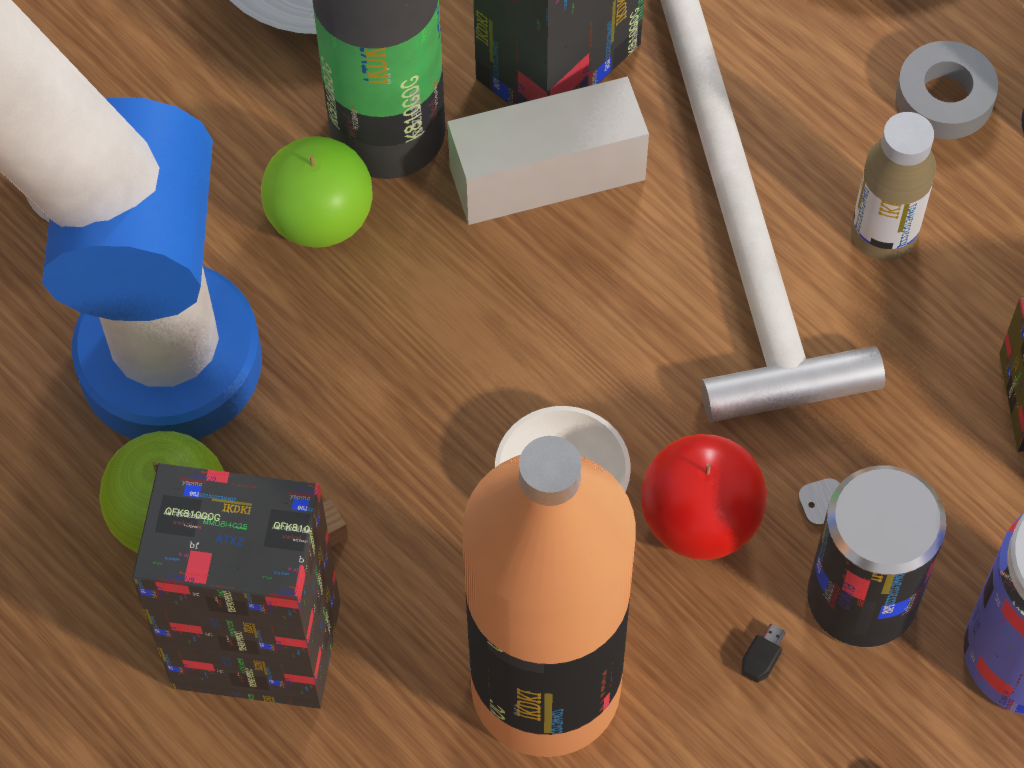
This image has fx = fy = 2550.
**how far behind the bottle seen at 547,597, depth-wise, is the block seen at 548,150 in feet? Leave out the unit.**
1.1

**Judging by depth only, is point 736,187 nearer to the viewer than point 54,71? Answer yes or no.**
no

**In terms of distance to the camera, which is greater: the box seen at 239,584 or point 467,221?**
point 467,221

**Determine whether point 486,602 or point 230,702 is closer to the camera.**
point 486,602

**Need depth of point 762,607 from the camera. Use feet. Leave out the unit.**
5.0

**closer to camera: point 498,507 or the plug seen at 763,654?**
point 498,507

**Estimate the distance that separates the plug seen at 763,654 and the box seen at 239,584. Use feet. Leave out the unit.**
1.1

